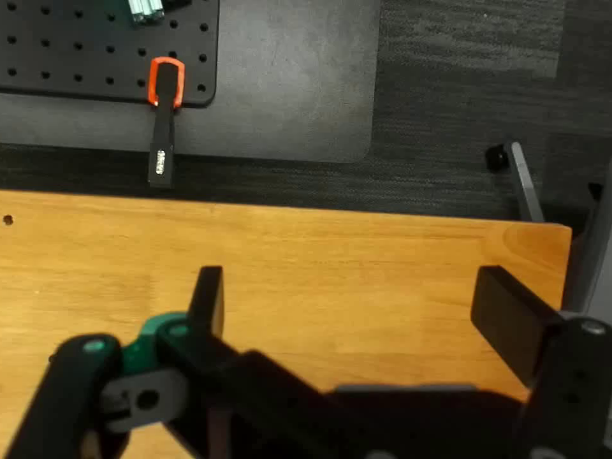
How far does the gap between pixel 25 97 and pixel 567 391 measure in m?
0.425

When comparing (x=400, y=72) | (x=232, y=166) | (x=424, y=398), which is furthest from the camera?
(x=400, y=72)

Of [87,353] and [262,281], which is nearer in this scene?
[87,353]

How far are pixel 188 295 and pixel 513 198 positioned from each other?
1.114 m

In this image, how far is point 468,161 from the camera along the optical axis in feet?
4.187

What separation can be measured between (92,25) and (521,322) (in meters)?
0.388

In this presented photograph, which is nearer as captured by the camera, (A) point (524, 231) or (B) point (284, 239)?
(B) point (284, 239)

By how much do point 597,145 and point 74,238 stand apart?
140.0cm

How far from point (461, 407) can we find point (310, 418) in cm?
3.3

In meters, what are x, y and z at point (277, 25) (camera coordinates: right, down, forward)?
(-0.026, -0.182, 0.417)

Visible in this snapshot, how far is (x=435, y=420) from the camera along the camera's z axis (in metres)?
0.089

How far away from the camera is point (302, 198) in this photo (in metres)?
1.182

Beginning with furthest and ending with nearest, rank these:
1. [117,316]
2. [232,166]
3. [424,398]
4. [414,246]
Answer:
1. [232,166]
2. [414,246]
3. [117,316]
4. [424,398]

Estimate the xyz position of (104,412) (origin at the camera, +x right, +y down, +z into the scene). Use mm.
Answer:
(-42, 38, 94)

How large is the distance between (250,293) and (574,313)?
1.986 feet

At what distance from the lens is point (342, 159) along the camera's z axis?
44.5 cm

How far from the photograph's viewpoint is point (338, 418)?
3.02 inches

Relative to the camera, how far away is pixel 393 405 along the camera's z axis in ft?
0.302

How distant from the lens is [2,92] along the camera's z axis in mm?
370

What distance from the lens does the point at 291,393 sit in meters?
0.085

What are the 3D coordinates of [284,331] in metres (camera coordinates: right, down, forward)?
(-0.021, 0.099, 0.456)

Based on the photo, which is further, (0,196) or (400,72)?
(400,72)

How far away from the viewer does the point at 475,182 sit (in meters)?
1.284
